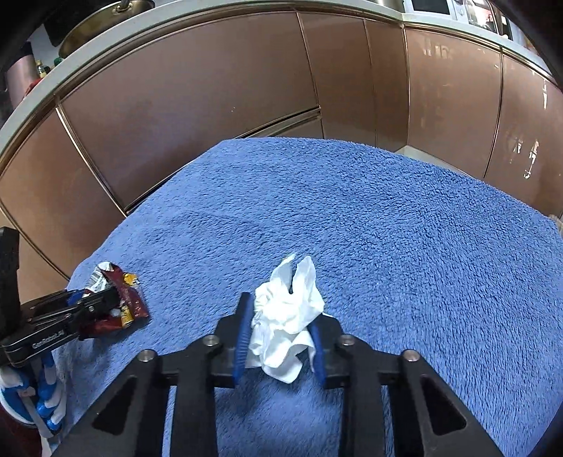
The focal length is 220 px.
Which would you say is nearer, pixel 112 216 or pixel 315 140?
pixel 315 140

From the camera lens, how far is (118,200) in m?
0.366

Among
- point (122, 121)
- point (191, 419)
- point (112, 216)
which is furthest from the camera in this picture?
point (112, 216)

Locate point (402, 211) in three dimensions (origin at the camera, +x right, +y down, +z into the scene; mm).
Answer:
(103, -27, 159)

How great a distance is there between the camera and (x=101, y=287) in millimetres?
162

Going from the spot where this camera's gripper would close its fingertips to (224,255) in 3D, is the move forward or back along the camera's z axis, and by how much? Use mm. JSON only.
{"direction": "forward", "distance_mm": 49}

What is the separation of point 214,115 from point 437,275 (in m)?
0.472

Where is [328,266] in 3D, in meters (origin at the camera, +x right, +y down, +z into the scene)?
(0.035, 0.016, 0.147)

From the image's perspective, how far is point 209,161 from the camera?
0.310 meters

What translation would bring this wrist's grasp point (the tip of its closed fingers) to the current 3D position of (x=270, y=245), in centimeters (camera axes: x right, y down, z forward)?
(-0.8, -3.6, 4.3)

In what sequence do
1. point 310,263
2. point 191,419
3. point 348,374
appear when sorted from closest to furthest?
1. point 191,419
2. point 348,374
3. point 310,263

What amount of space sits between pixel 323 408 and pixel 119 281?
0.186 metres

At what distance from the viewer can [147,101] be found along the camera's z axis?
0.950ft

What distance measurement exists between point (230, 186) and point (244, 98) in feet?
0.997

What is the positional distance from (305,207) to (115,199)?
1.359ft

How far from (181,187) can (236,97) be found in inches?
10.49

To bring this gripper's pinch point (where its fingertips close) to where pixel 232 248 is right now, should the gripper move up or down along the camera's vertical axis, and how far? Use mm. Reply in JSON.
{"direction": "up", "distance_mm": 33}

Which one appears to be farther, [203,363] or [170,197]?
[170,197]

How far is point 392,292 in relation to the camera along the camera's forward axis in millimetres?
122

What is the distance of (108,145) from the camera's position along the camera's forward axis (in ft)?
0.951

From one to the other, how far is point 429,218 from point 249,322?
0.158m

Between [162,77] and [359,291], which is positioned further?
[162,77]

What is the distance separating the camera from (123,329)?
0.501ft

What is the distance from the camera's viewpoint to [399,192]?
0.171 metres

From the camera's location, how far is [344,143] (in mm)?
239

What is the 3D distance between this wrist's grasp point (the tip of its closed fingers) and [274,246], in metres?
0.054

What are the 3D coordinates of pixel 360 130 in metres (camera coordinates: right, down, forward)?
(0.294, -0.406, 0.659)
